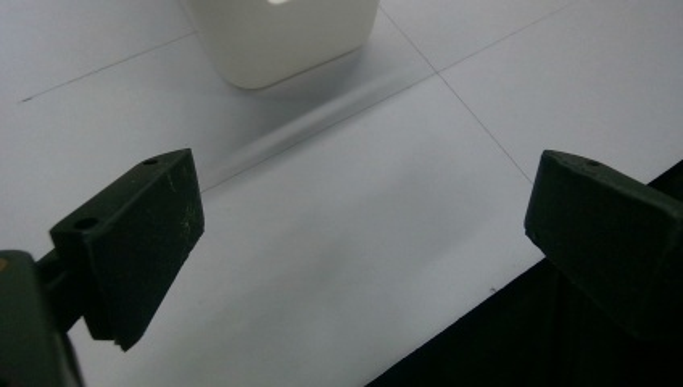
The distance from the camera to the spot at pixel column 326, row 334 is 143 mm.
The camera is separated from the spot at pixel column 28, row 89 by 181 mm.
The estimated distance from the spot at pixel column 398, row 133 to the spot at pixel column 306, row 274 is 84 mm.
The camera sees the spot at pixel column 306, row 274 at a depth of 151 mm.
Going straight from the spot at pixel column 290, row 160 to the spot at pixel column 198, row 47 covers 89 mm.
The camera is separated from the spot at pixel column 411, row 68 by 195 mm.
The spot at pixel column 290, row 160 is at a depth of 171 mm.
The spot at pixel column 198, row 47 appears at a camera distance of 195 mm.
